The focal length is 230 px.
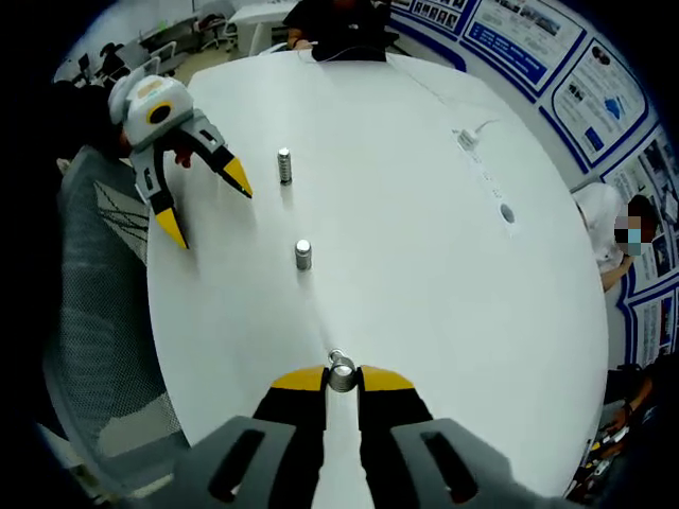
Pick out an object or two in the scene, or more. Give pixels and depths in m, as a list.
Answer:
- loose spring [342, 371]: 0.107 m

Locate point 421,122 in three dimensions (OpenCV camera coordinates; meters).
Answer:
(0.160, -0.285, 0.372)

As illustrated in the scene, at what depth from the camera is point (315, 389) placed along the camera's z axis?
0.256ft

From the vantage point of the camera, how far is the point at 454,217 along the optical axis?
0.30m

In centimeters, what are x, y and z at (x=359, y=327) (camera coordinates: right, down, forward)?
(1.7, 7.1, 23.5)

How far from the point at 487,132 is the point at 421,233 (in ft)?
1.43

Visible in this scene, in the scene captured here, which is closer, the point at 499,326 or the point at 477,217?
the point at 499,326

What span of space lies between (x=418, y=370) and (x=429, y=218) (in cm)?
20.1

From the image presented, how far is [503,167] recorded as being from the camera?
1.258 feet

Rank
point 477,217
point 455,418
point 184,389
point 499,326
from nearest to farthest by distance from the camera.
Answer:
point 184,389, point 455,418, point 499,326, point 477,217

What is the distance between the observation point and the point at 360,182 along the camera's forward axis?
29.4 cm

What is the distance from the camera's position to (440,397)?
221 mm

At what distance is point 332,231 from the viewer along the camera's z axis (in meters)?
0.27

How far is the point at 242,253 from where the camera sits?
240mm

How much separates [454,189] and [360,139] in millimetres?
175

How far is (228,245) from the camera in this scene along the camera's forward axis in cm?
24.0

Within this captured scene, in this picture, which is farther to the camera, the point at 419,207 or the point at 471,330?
the point at 419,207

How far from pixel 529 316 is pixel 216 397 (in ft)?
1.55
